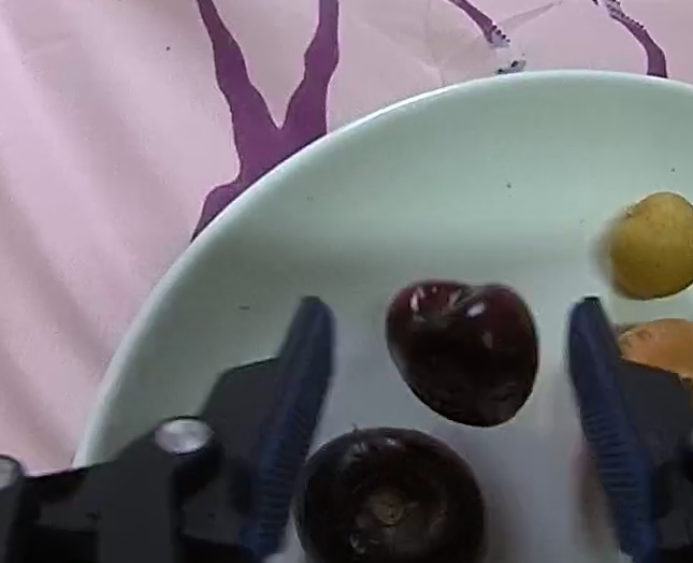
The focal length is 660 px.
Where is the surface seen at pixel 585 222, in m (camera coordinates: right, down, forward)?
(0.063, -0.015, 0.168)

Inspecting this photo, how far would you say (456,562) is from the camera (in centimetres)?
13.3

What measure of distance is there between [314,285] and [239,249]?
0.020 m

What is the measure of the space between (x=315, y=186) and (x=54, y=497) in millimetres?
93

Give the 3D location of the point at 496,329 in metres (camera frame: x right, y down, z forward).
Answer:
(0.028, 0.009, 0.121)

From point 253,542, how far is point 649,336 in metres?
0.103

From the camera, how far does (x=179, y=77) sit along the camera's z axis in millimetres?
197

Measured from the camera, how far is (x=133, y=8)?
0.204 m

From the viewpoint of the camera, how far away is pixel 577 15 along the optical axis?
20.8 cm

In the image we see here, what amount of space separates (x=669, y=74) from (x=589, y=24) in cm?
3.4

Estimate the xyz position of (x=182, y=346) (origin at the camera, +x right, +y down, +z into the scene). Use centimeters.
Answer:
(-3.6, 1.5, 14.2)

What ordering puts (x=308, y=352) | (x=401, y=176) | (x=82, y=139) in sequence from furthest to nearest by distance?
(x=82, y=139) → (x=401, y=176) → (x=308, y=352)

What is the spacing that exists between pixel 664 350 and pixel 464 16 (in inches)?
4.86

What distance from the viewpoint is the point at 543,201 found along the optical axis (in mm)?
167

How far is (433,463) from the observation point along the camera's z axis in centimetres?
13.8

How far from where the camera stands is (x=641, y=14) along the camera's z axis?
20.9 centimetres

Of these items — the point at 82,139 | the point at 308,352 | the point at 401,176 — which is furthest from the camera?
the point at 82,139

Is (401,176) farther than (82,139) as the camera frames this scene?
No

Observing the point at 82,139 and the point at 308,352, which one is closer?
the point at 308,352

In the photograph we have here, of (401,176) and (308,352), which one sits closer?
(308,352)

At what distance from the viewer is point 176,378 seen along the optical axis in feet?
0.466

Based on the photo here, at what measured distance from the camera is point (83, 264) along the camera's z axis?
176 millimetres

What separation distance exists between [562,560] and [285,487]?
0.098m
